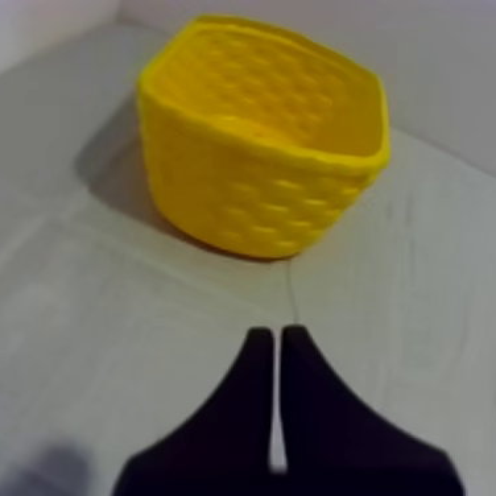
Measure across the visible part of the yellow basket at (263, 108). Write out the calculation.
True span: about 17.3 cm
Edge pixels: (139, 85), (361, 190)
Span in the image = sqrt((361 - 139)^2 + (190 - 85)^2) = 246 px
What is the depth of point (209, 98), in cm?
51.3
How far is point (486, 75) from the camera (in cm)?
60.1
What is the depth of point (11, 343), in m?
0.292
